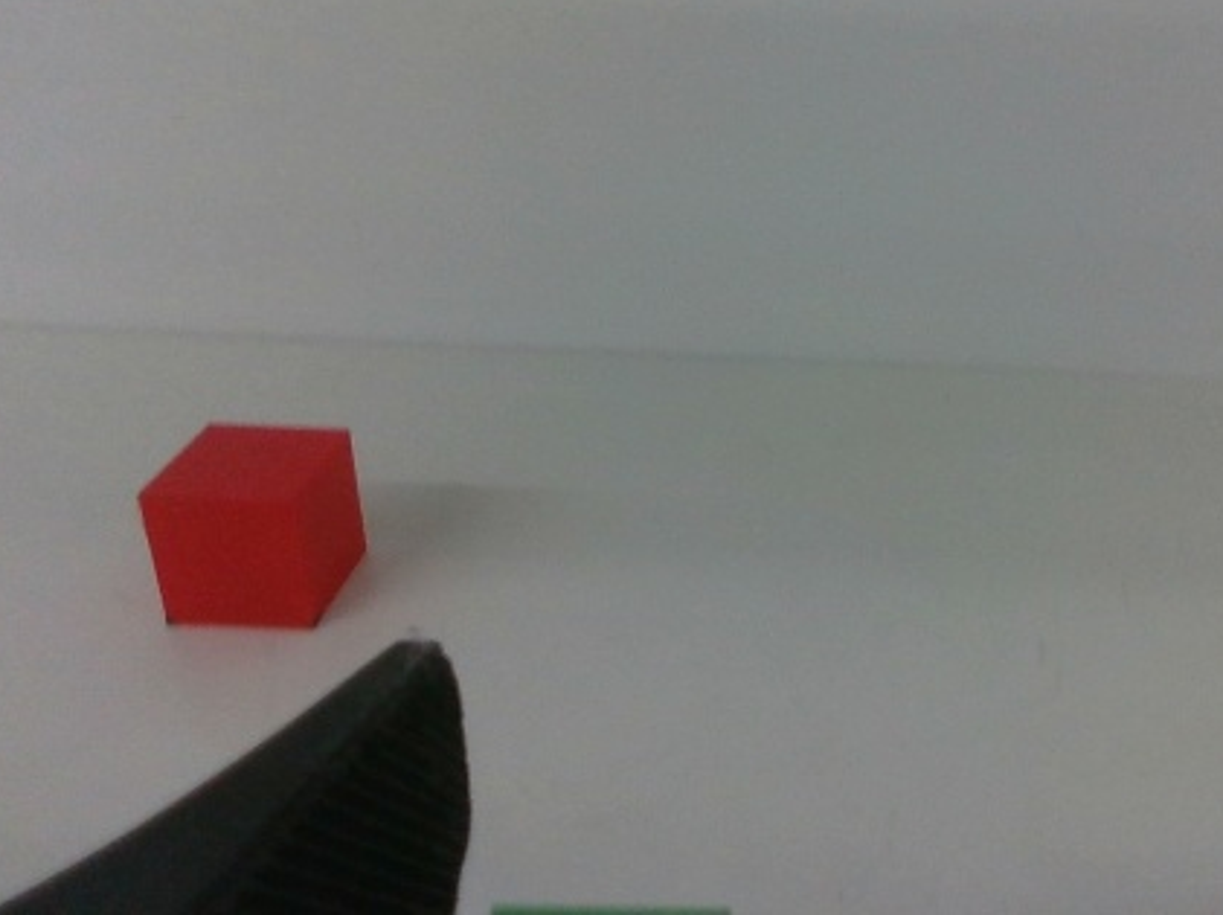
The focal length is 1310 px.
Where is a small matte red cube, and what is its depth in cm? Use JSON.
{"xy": [251, 527], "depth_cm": 42.3}
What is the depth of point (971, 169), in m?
0.606
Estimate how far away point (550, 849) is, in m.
0.355
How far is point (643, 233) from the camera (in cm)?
62.6
